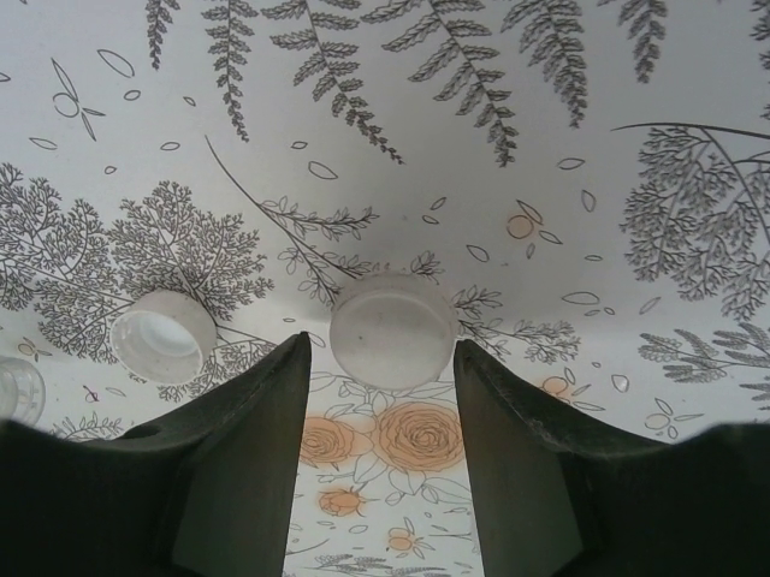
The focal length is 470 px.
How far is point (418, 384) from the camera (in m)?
0.149
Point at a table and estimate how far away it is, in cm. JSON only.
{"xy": [504, 156], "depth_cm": 12.7}
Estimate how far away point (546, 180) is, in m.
0.129
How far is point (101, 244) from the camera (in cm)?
15.2
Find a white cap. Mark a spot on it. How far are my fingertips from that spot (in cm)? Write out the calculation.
Where the fingertips would meet: at (381, 347), depth ≈ 14.9 cm
White cap: at (392, 326), depth ≈ 14.2 cm
Forward = object depth - fingertip depth = 14.2 - 14.9 = -0.7 cm
Right of the fingertips ≈ 0.3 cm
Down from the fingertips ≈ -0.7 cm
Distance = √(forward² + right² + down²) = √((-0.7)² + 0.3² + (-0.7)²) = 1.0 cm
